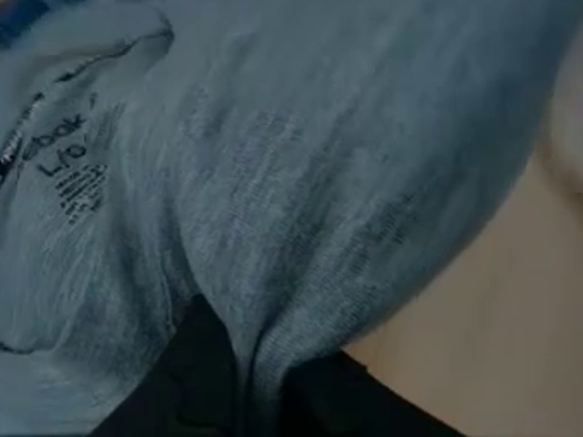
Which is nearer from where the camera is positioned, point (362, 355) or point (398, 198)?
point (398, 198)

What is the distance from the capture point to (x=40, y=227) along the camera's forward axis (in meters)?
0.130

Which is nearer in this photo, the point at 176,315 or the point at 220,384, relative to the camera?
the point at 220,384

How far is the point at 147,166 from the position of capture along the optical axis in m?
0.109

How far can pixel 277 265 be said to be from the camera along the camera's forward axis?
88 millimetres

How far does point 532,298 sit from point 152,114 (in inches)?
8.82

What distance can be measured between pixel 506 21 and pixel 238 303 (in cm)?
6.4

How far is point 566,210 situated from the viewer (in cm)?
28.6

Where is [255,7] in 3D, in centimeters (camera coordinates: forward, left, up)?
(10.8, 0.7, 4.0)

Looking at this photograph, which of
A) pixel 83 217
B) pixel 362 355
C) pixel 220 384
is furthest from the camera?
pixel 362 355

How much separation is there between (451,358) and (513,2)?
0.658ft

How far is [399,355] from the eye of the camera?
26.8cm

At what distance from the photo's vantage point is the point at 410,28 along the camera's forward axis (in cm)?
9.7

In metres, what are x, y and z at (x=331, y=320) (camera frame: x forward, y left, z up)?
(0.086, -0.006, -0.015)

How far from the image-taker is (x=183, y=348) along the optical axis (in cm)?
8.0

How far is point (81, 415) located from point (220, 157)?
0.227ft

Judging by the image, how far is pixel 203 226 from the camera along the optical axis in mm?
95

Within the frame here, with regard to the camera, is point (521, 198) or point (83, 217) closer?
point (83, 217)

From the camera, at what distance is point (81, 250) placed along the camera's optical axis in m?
0.119

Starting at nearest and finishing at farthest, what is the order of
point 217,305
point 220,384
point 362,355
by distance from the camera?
1. point 220,384
2. point 217,305
3. point 362,355

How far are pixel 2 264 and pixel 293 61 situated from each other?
9.5 centimetres

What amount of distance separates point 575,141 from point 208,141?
234mm

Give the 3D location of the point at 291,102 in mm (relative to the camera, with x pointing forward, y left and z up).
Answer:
(97, 0, 20)
